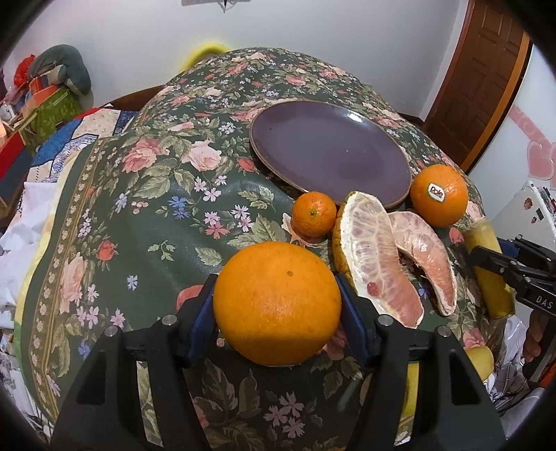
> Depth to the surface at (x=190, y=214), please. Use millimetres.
approx. 154 mm
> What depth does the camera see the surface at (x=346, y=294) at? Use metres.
approx. 0.094 m
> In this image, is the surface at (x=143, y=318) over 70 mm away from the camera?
yep
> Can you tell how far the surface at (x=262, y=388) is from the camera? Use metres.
approx. 0.090 m
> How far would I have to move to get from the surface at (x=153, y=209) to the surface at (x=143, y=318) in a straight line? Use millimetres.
approx. 82 mm
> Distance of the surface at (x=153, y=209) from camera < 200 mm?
yep
